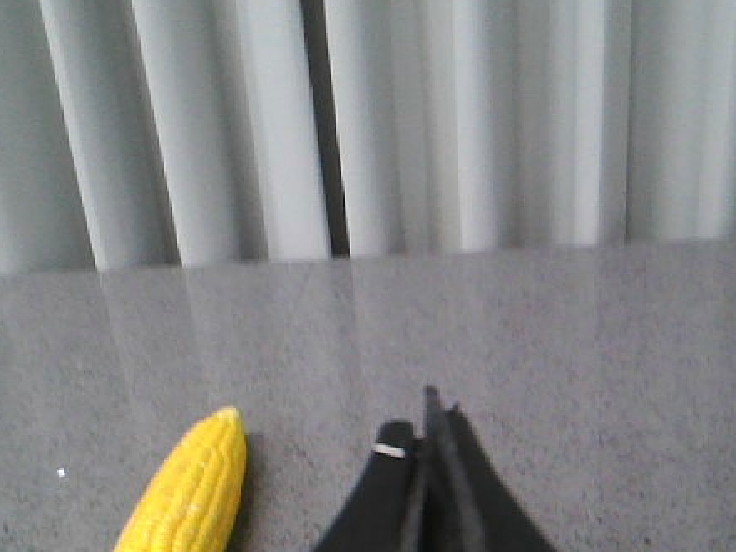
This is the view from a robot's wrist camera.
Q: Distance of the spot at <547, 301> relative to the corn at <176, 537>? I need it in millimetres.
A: Somewhere around 398 mm.
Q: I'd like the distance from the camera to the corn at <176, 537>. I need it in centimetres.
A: 39.5 cm, roughly.
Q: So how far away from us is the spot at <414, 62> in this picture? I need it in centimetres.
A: 77.1 cm from the camera.
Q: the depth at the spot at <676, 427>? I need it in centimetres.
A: I'd estimate 51.5 cm.
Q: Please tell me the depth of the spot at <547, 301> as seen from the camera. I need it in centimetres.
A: The camera is 69.5 cm from the spot at <547, 301>.
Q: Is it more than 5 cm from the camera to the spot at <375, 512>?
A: yes
